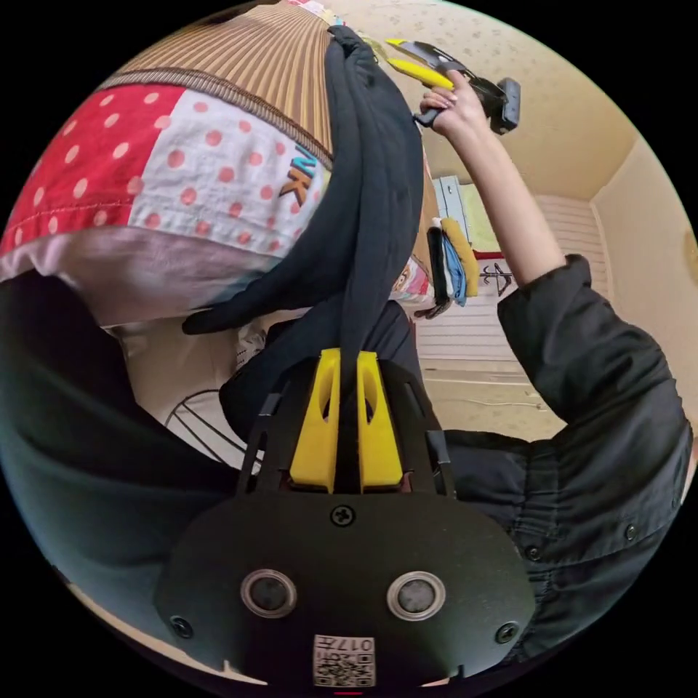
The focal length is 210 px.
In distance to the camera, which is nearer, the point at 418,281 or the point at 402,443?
the point at 402,443

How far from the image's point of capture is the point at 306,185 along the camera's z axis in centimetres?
10.5

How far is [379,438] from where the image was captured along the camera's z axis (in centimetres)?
7.4

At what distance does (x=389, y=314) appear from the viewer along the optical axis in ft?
1.418

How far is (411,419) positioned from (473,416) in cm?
130.0

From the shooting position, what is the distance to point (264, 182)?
8.2 centimetres

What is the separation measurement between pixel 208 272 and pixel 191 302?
0.309 feet

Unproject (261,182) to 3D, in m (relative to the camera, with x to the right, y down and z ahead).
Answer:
(-0.048, -0.094, 0.081)

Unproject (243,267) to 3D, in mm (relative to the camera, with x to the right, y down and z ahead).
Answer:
(-81, -68, 136)

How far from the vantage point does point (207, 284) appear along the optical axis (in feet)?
0.493

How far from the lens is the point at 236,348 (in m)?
0.636

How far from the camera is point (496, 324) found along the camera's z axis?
2.088 m

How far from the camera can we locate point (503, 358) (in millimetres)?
2155

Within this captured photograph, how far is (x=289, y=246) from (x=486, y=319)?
263.9cm

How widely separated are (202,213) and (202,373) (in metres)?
0.645

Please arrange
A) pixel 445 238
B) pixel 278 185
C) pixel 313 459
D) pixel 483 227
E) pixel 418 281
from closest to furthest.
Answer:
pixel 313 459, pixel 278 185, pixel 418 281, pixel 445 238, pixel 483 227

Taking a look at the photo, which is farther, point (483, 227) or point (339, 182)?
point (483, 227)

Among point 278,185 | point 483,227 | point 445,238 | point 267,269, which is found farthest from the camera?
point 483,227

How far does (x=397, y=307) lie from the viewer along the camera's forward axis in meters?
0.464

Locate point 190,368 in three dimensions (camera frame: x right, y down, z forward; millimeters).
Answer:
(-499, 38, 525)

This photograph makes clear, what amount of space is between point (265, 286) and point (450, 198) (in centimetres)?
233.2

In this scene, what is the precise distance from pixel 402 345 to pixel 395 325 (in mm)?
47

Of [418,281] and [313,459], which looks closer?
[313,459]
